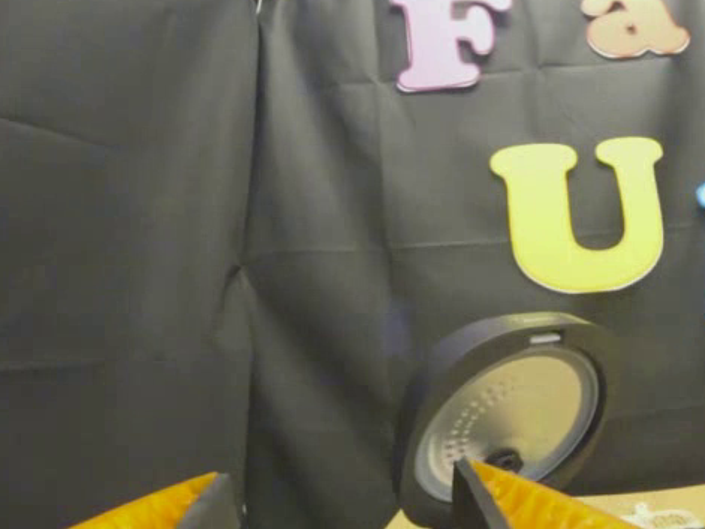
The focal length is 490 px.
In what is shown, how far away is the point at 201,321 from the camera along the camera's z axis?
924 mm

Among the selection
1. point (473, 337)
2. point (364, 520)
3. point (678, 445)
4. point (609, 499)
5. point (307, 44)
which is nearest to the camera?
point (473, 337)

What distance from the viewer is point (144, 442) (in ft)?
2.446

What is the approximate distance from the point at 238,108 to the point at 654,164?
38.42 inches

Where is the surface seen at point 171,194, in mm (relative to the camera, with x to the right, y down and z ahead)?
(-362, -156, 896)

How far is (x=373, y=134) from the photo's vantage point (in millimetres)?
1030

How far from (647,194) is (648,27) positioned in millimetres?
501

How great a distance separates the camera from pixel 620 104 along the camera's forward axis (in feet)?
2.839

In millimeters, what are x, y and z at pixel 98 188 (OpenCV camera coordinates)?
(-442, -144, 736)

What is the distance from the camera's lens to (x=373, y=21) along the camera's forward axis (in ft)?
3.572

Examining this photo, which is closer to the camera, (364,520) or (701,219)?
(701,219)

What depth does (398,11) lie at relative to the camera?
42.21 inches

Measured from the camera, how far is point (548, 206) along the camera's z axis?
2.883ft

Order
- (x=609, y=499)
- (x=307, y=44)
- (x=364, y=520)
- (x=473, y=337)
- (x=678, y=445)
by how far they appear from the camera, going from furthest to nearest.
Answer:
1. (x=307, y=44)
2. (x=364, y=520)
3. (x=678, y=445)
4. (x=609, y=499)
5. (x=473, y=337)

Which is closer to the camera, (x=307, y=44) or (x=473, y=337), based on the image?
(x=473, y=337)

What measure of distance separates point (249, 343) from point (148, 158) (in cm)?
50.3

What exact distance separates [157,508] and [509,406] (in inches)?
15.59

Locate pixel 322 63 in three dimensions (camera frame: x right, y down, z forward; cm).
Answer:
(-7.4, -57.4, 110.8)

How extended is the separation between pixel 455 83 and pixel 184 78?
0.617 meters

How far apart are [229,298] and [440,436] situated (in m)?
0.682

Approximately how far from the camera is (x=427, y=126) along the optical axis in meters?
0.996

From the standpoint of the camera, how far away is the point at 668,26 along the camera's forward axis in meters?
0.832
